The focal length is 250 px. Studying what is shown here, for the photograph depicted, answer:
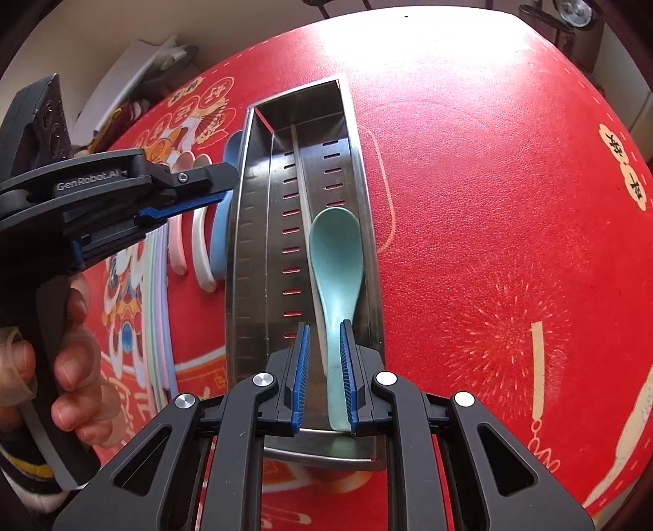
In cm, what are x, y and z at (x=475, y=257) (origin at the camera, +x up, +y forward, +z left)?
(0.9, 14.7, -10.4)

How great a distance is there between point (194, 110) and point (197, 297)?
31.8 cm

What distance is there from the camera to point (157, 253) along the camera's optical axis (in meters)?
0.244

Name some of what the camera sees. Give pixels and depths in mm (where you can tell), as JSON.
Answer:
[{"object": "green spoon", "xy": [335, 253]}, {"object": "steel tray", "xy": [241, 244], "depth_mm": 167}]

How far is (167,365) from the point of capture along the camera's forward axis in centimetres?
20.5

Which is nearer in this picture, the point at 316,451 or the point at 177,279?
the point at 316,451

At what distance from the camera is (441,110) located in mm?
178

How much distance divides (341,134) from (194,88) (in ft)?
1.261

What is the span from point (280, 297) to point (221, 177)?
0.310 ft

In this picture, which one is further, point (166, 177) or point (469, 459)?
point (166, 177)

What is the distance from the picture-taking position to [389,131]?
189 millimetres

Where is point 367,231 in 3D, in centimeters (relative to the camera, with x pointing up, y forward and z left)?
(2.1, 13.2, -2.5)

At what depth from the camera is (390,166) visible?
18.1 cm

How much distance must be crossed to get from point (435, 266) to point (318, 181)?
11.3 cm

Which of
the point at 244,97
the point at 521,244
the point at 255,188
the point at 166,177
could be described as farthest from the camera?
the point at 244,97

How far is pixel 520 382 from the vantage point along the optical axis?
0.382 ft

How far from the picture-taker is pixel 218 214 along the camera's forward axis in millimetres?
202

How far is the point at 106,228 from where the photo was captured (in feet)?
0.374
